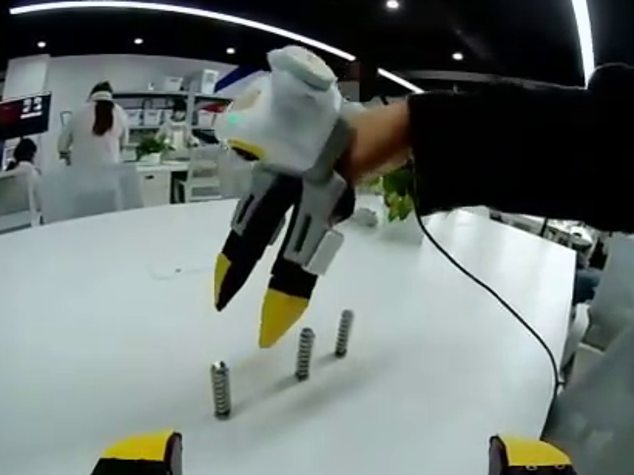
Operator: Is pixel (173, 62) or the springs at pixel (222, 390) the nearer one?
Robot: The springs at pixel (222, 390) is closest.
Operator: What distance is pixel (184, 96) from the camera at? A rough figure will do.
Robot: It's about 474 cm away.
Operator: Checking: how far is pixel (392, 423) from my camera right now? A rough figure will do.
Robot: Approximately 26 cm.
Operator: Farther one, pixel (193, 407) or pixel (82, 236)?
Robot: It would be pixel (82, 236).
